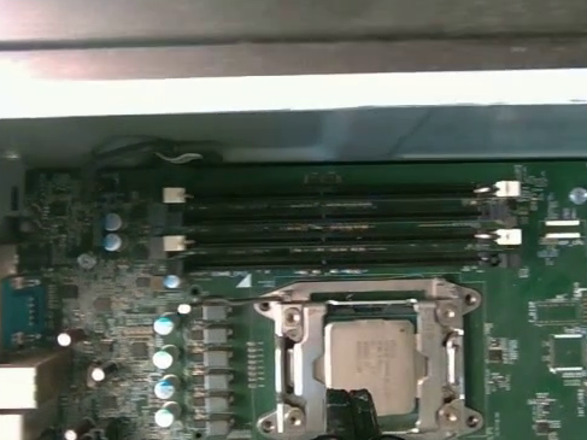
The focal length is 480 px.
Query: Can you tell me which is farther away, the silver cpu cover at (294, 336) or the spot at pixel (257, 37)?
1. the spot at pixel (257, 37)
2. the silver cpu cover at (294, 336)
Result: 2.
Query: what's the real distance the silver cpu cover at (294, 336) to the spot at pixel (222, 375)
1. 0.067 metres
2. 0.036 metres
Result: 2.
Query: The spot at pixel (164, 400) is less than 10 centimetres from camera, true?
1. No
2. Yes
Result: 1.
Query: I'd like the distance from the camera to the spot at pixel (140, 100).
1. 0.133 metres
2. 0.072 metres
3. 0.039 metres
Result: 2.
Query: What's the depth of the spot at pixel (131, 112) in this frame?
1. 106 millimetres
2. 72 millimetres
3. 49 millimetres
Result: 2.
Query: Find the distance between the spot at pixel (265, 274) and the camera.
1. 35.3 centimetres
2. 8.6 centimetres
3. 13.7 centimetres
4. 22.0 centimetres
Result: 4.
